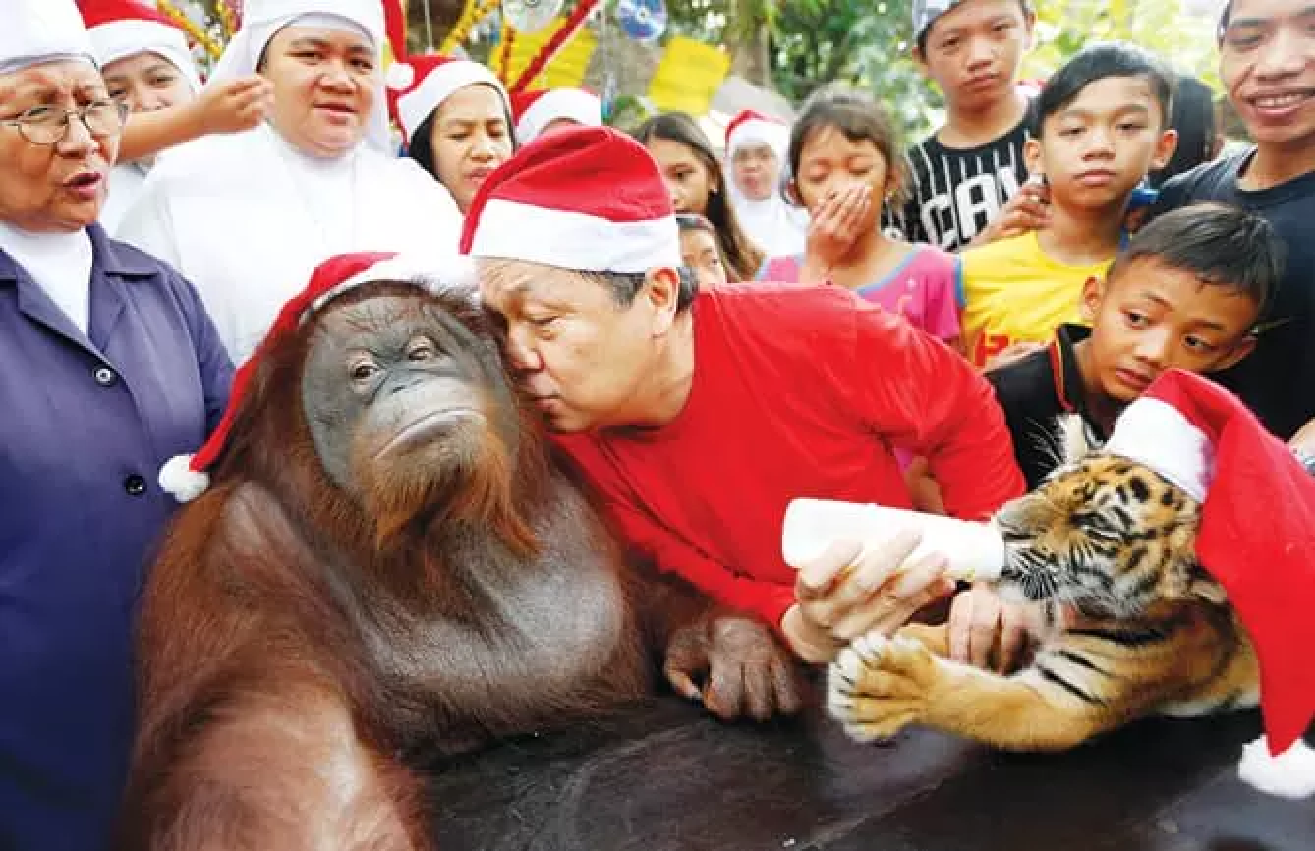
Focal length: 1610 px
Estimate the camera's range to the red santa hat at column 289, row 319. Looks like 143.7 centimeters.
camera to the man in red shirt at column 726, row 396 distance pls The depth is 155.0 centimeters.
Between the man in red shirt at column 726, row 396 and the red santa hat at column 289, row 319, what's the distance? Straight line: 41.7 centimeters.
